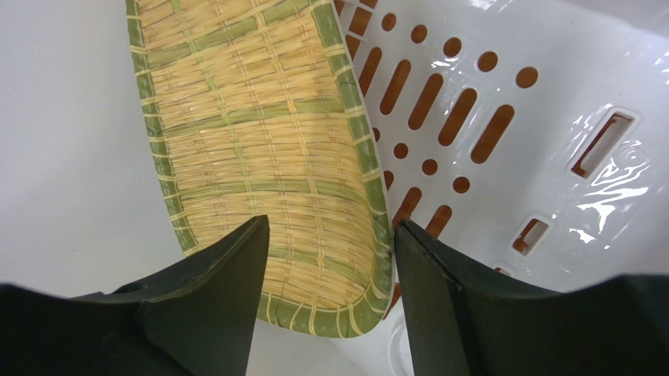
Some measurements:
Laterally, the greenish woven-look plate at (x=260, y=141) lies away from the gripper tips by 4 cm to the left.
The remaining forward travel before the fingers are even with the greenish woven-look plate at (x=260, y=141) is 5 cm.
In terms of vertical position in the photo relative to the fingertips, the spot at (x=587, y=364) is further down.
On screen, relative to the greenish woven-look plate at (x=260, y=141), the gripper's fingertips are lower.
